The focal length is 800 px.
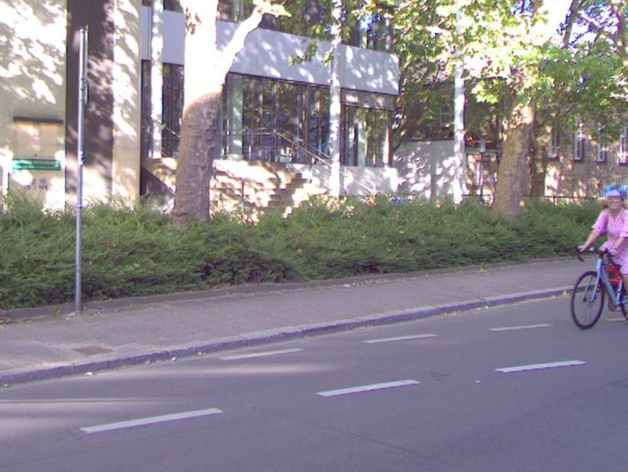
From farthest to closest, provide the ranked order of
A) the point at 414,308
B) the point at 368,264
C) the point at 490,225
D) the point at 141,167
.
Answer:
1. the point at 141,167
2. the point at 490,225
3. the point at 368,264
4. the point at 414,308

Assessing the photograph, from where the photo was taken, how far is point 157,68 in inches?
820

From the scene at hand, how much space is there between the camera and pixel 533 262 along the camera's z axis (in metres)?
16.9

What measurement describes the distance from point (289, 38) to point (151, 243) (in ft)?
68.7

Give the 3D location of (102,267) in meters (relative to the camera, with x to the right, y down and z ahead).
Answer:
(-2.60, 0.37, 9.62)

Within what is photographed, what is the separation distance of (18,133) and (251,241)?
8109 millimetres

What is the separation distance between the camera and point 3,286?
28.3 feet

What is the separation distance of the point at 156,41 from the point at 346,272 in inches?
420

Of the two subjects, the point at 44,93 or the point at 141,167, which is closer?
the point at 44,93

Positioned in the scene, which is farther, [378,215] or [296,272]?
[378,215]

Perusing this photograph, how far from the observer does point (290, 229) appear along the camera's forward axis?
13806 millimetres

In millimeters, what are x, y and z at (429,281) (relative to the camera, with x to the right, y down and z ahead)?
(1814, 691, 13391)

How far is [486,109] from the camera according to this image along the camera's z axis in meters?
47.8

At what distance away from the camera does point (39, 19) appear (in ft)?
56.1

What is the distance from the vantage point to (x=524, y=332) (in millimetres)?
9479

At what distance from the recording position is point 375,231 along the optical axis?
14.7m

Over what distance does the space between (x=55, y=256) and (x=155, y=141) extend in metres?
12.0

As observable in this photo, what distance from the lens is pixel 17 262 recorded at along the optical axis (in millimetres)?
8948

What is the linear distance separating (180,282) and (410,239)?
5.56m

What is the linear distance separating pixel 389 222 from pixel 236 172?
7.64 m

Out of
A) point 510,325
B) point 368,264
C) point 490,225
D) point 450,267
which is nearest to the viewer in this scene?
point 510,325

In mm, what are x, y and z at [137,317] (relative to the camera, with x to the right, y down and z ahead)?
(-1980, 886, 8871)
